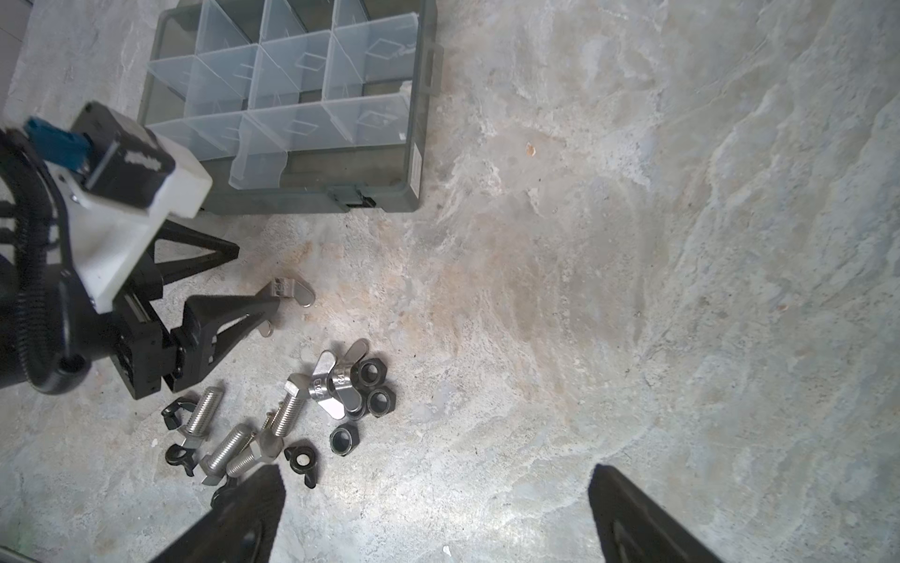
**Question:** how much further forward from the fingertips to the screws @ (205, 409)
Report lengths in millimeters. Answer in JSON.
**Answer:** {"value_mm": 162}

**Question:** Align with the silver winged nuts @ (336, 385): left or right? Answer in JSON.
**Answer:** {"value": "left"}

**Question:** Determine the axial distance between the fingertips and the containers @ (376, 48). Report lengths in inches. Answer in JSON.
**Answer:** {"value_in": 10.8}

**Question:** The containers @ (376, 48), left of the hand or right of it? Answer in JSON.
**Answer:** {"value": "left"}

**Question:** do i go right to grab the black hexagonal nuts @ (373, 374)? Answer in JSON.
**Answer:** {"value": false}

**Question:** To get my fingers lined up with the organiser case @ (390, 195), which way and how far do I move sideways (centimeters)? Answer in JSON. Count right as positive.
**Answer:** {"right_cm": -3.2}

